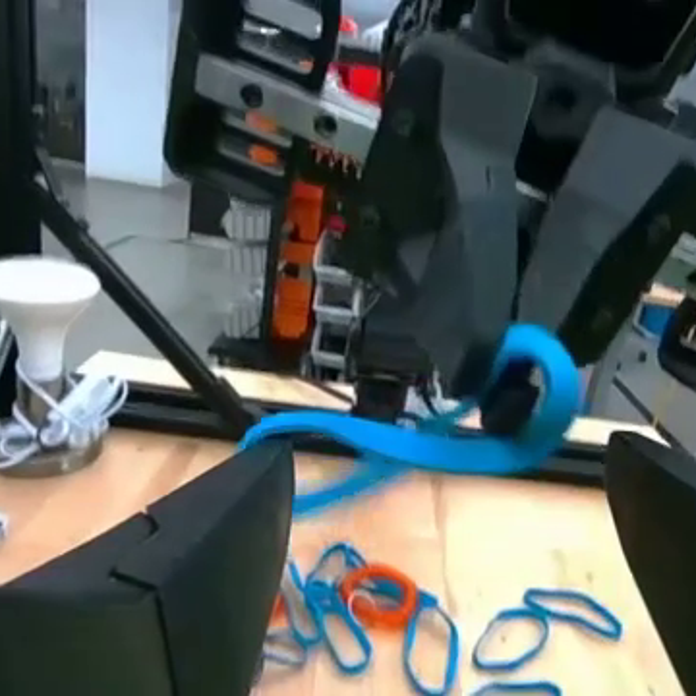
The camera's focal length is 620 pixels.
wrist-cam TCP alignment to the blue clip at pixel [536, 596]: Right by 4.2 inches and down by 11.7 inches.
TCP advance needed to reach the blue clip at pixel [536, 596]: 11.6 inches.
